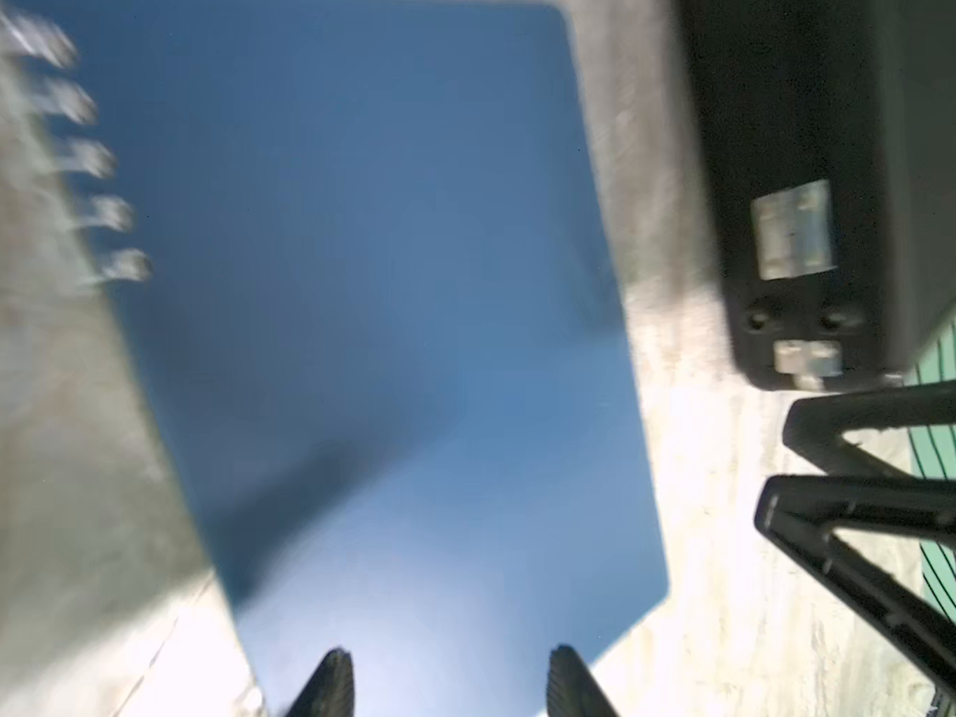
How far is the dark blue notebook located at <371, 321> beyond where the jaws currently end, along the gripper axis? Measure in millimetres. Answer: 64
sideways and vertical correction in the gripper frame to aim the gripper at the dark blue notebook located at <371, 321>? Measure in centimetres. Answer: left by 2.2, then up by 4.5
